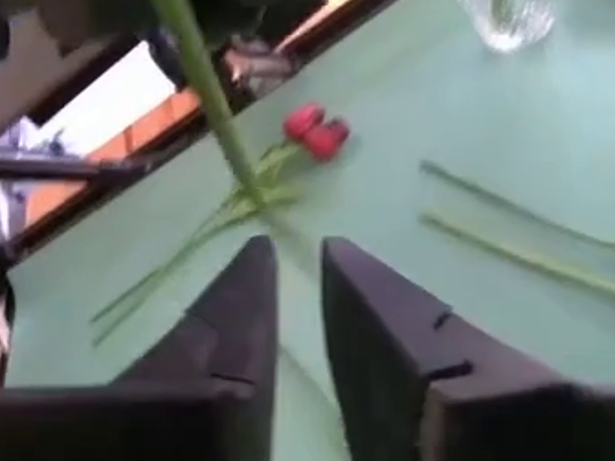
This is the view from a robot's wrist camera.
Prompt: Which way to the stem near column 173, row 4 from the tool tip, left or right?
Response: My answer: left.

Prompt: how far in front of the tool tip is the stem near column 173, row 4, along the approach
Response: About 0.028 meters along the axis.

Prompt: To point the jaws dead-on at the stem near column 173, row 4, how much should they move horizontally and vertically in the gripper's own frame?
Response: Move 0.027 meters to the left and 0.043 meters up.

